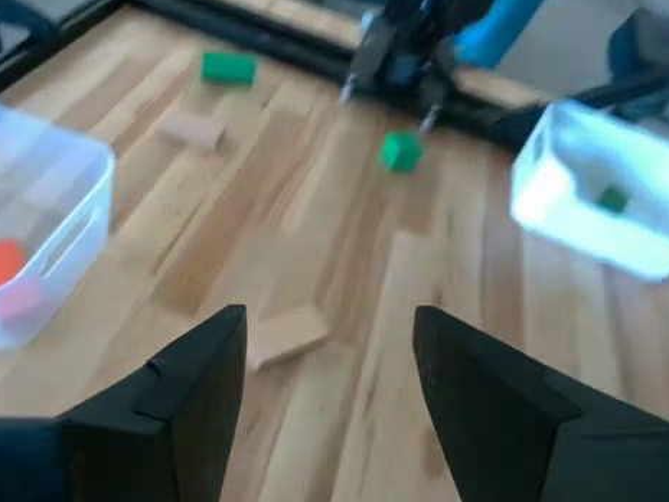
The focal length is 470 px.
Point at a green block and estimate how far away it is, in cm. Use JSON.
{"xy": [227, 68], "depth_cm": 52.5}
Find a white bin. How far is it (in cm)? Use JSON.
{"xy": [588, 156], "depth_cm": 54.6}
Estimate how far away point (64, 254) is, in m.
0.302
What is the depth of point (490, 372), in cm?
7.5
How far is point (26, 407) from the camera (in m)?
0.287
